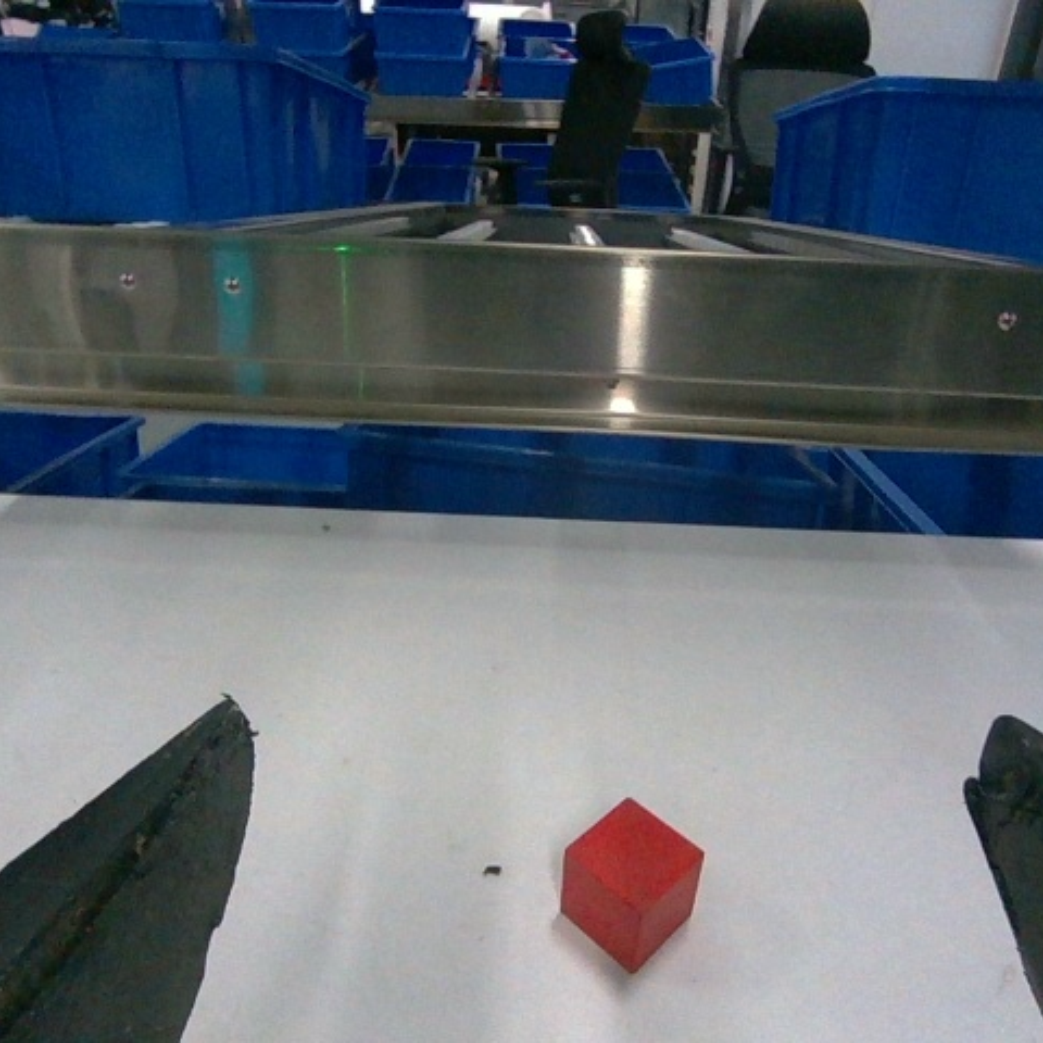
(1) how far is the white tabletop from the magnetic block in real life
Answer in inches. A rough figure will do.
Solution: about 8 inches
(2) What width must the gripper clear to close on the magnetic block? Answer in inches. A rough figure will do.
Solution: about 2 inches
(3) Who is nearer to the camera, the white tabletop or the magnetic block?
Solution: the magnetic block
